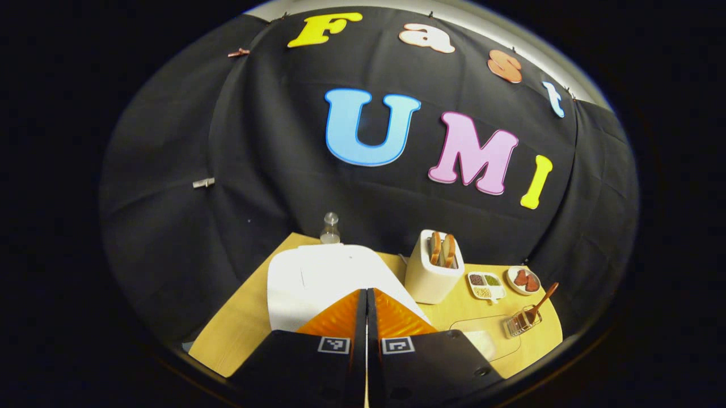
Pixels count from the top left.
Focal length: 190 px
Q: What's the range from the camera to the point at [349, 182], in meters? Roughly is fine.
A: 0.62
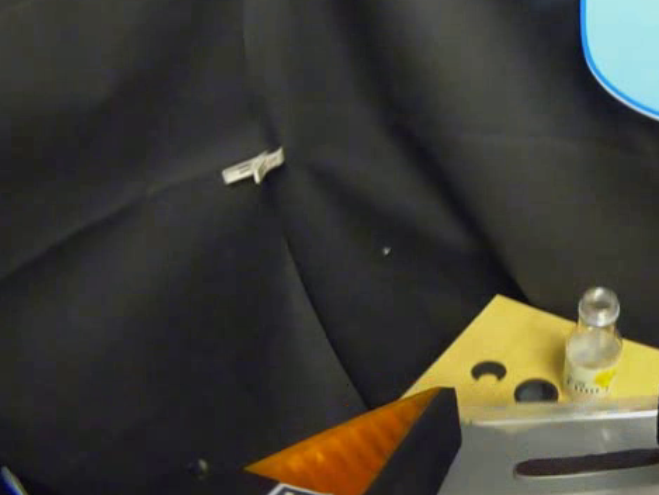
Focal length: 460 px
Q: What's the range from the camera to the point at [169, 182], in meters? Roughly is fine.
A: 0.67
